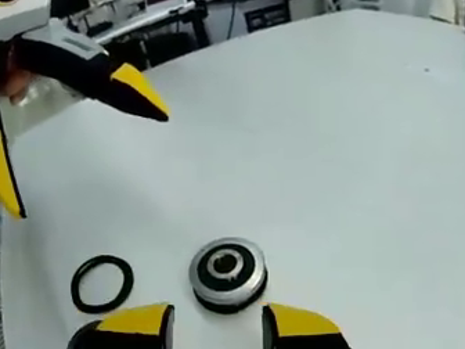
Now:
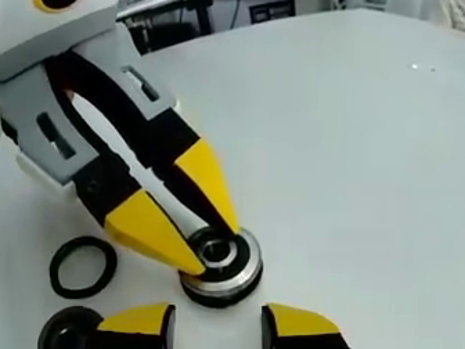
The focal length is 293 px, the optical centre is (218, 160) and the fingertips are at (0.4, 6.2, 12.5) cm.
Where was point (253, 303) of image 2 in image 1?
[258, 308]
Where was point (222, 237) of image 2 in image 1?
[228, 249]
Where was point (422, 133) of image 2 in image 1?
[420, 134]
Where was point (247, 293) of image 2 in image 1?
[254, 300]
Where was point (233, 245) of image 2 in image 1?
[239, 257]
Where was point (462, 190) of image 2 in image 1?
[459, 188]
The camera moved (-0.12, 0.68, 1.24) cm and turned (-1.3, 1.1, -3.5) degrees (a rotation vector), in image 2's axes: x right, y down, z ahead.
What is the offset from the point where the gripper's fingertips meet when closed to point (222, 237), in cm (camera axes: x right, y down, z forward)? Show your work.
In image 1: (228, 249)
Lens distortion: small
With the camera's turn undone = (228, 249) rotated by (1.3, -1.1, 3.5) degrees = (217, 242)
Disparity in x = 217 - 222 = -5 px, too small to triangulate
Depth ≈ 14.3 cm
Right of the camera = (x - centre x) · depth / focal length = (222 - 218) · 14.3 / 293 = 0.2 cm
Down from the camera = (y - centre y) · depth / focal length = (237 - 160) · 14.3 / 293 = 3.8 cm
From the fingertips = (right, down, depth) - fingertips = (0.2, 3.8, 14.3) - (0.4, 6.2, 12.5) = (-0.2, -2.4, 1.8) cm
Between the fingers? no
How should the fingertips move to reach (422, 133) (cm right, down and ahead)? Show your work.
In image 1: (420, 134)
Lens distortion: too large to triangulate
Depth ≈ 22.3 cm
Right of the camera ≈ 18.9 cm
Down from the camera ≈ -2.5 cm
From the fingertips = (right, down, depth) - fingertips = (18.9, -2.5, 22.3) - (0.4, 6.2, 12.5) = (18.5, -8.7, 9.8) cm
Between the fingers? no
